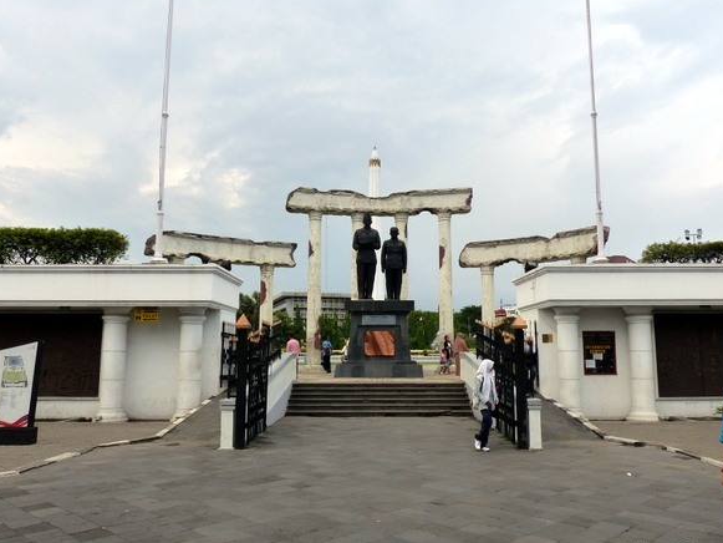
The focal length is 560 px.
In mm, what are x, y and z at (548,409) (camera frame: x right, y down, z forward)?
(4736, 3489, 13989)

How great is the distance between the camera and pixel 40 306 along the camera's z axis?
15525 mm

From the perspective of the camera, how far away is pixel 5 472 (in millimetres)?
8617

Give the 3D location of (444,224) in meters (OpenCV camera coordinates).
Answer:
(4.06, -2.27, 27.01)

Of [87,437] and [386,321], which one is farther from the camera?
[386,321]

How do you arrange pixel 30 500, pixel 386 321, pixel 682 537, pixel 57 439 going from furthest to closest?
1. pixel 386 321
2. pixel 57 439
3. pixel 30 500
4. pixel 682 537

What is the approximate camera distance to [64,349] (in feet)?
52.0

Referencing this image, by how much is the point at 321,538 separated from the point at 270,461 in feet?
13.6

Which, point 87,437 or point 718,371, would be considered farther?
point 718,371

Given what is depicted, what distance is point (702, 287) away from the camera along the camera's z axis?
49.2ft

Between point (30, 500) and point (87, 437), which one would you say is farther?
point (87, 437)

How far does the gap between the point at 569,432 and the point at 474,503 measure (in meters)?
6.56

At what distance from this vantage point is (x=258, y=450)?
10559 mm

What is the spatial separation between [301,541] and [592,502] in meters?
3.67

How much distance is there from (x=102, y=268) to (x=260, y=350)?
607 cm

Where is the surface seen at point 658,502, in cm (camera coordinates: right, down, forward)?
(366, 284, 674)

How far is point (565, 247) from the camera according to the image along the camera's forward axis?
81.2ft

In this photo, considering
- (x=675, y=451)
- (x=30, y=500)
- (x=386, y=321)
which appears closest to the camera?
(x=30, y=500)

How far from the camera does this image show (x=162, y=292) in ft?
50.2

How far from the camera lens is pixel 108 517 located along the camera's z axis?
6.28 metres

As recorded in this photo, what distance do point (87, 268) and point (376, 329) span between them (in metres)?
8.71

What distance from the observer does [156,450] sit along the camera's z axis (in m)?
10.8

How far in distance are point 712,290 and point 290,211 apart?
18083mm
